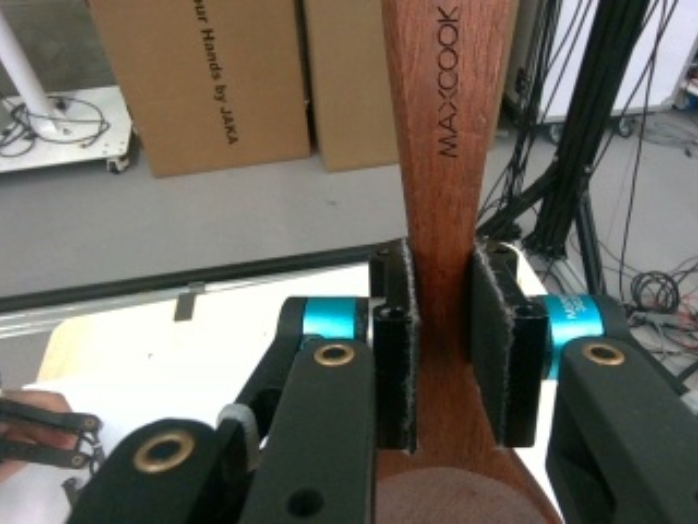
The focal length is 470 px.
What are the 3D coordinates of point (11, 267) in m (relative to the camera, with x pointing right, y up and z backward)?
(-1.070, -0.018, -1.598)

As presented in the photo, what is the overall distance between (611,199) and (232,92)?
142.1cm

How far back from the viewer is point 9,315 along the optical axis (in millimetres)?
1425

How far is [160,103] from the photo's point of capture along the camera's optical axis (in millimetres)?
1710

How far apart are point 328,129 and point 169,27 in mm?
597

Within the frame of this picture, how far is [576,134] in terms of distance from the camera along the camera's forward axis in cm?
119.8

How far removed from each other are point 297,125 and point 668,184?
4.666 ft

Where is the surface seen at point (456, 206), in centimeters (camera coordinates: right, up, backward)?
(2.1, 1.1, -9.1)

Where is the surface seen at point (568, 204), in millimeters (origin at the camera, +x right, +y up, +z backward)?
(614, 162, -1274)

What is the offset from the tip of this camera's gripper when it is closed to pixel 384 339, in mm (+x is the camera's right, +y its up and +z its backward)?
(-13, -4, 35)

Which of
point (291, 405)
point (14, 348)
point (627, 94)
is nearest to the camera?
point (291, 405)

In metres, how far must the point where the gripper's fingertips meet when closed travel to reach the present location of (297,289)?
0.50

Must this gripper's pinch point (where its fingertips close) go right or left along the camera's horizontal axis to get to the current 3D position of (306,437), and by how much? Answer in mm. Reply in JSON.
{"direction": "left", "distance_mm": 24}

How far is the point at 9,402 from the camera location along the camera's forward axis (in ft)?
1.00

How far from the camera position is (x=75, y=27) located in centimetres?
245.6

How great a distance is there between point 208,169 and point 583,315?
77.06 inches

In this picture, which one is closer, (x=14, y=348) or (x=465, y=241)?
(x=465, y=241)

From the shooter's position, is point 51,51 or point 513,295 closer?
point 513,295

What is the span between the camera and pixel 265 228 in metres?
1.65

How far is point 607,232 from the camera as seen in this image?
1517mm

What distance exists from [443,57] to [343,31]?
1.63 meters

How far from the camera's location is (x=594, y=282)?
1245 millimetres

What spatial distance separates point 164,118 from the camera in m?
1.75

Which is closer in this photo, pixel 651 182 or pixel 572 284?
pixel 572 284

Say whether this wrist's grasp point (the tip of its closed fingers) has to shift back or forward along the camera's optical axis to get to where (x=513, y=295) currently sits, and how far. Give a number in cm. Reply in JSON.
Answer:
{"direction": "back", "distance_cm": 3.2}

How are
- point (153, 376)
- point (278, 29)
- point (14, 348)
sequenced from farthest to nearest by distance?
1. point (278, 29)
2. point (14, 348)
3. point (153, 376)

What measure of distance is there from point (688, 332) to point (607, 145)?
38.03 inches
